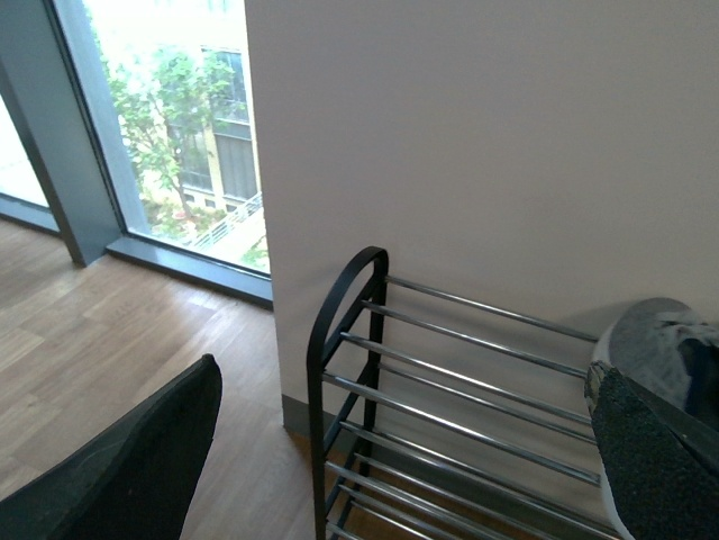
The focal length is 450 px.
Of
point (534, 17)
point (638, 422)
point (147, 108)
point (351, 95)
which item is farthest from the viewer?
point (147, 108)

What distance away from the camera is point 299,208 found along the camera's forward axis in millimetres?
597

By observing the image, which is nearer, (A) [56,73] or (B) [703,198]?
(B) [703,198]

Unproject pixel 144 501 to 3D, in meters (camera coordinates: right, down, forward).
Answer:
(-0.034, 0.036, 0.071)

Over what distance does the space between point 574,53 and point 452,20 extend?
112mm

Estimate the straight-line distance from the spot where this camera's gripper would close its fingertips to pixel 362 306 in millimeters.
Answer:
415

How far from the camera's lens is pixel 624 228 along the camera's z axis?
443mm

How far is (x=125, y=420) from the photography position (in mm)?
76

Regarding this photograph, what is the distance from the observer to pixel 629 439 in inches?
3.27

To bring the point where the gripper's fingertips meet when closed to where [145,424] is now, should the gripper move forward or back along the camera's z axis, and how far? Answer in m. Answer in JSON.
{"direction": "back", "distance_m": 0.027}

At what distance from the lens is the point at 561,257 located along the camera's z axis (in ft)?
1.580

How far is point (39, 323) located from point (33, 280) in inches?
9.97

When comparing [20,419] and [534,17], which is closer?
[534,17]

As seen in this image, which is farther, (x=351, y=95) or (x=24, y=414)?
(x=24, y=414)

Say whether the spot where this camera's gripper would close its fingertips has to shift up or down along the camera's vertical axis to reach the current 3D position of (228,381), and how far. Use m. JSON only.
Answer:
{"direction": "down", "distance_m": 0.244}

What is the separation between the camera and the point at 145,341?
1.261 metres

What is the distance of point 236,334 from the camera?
4.199ft

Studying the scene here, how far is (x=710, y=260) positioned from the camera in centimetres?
42.6

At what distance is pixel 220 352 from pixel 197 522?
47.3 centimetres

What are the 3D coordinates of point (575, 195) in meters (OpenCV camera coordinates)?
(0.216, -0.081, 0.444)

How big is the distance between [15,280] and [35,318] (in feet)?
0.839

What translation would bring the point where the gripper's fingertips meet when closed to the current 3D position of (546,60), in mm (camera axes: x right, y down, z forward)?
(157, -213, 292)

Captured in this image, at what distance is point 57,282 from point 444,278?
1.459m

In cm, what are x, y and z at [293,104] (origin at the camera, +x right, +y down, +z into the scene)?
(-7.6, -19.9, 51.7)

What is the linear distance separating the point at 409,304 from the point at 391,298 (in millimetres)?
25

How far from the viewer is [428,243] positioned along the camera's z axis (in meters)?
0.540

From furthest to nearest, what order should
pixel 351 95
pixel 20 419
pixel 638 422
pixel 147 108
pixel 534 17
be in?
pixel 147 108 > pixel 20 419 > pixel 351 95 > pixel 534 17 > pixel 638 422
